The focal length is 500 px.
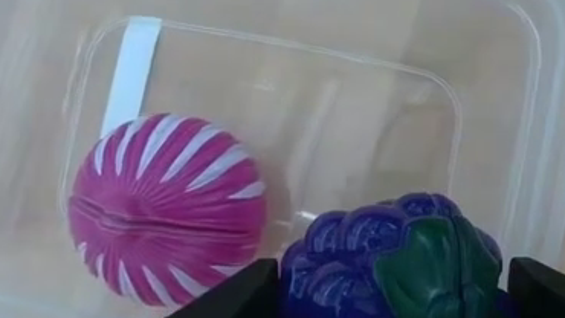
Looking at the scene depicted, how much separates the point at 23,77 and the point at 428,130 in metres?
0.14

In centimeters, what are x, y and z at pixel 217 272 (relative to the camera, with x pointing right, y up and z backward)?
(-1.8, -3.3, -14.5)

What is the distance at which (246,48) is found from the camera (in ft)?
0.57

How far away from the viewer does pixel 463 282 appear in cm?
8.8

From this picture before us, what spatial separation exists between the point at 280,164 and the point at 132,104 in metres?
0.06

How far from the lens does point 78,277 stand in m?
0.18

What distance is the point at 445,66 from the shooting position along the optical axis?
0.16 meters

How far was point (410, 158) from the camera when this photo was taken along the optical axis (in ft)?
0.52

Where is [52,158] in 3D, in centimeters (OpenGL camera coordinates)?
(-7.8, 0.0, -18.4)

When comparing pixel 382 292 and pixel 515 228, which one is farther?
pixel 515 228

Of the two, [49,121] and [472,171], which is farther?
[49,121]

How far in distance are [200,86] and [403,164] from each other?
7.4cm

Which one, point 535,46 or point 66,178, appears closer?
point 535,46

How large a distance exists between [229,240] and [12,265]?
0.09m

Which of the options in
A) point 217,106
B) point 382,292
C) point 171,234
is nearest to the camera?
point 382,292

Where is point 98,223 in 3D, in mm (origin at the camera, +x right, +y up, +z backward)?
(-51, -19, -147)

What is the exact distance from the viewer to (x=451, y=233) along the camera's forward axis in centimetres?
9.1

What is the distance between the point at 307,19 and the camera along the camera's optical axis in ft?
0.56

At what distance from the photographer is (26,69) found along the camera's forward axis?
190 mm

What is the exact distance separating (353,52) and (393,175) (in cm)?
4.3

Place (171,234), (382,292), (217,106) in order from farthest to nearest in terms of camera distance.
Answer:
(217,106) > (171,234) > (382,292)

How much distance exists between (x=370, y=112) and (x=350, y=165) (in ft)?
0.06

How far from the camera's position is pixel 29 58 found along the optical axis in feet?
0.62
